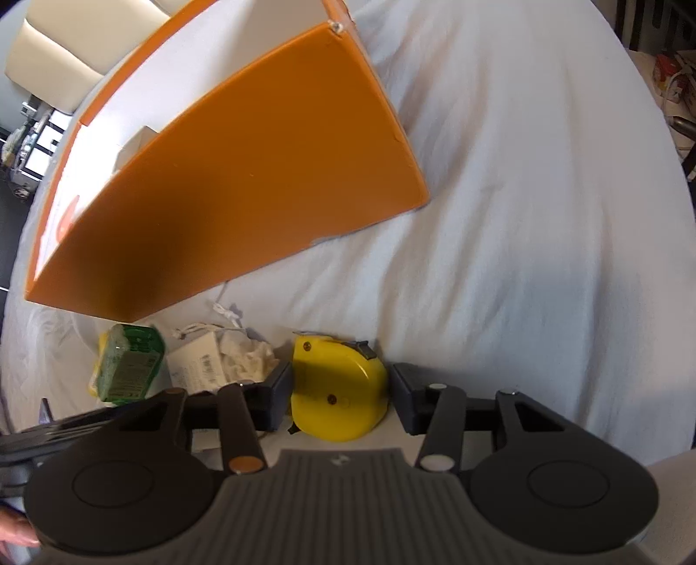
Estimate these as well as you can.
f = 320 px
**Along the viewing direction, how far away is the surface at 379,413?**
about 5.0 inches

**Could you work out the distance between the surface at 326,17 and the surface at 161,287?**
about 10.4 inches

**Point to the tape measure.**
339,387

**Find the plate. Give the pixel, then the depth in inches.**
I don't see a plate.

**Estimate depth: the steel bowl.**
I'd need a view that shows the steel bowl, and this one doesn't.

